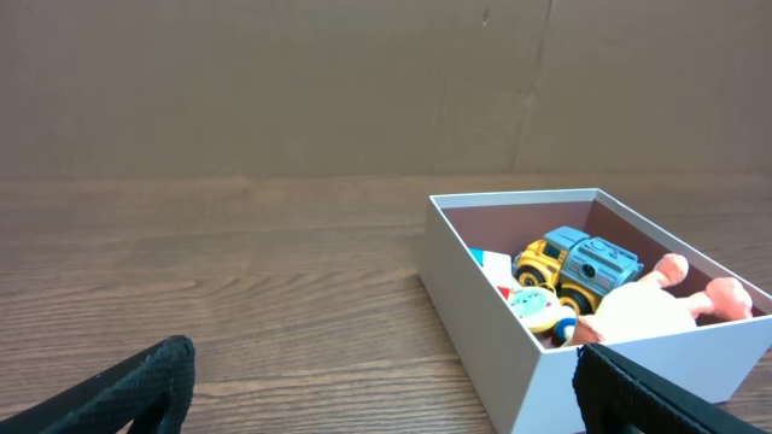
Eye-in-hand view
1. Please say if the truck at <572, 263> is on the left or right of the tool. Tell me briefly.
My answer: right.
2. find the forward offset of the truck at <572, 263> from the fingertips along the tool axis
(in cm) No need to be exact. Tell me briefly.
About 22cm, forward only.
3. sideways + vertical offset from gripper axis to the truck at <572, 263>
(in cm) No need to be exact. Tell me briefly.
Go 16cm right and 11cm down.
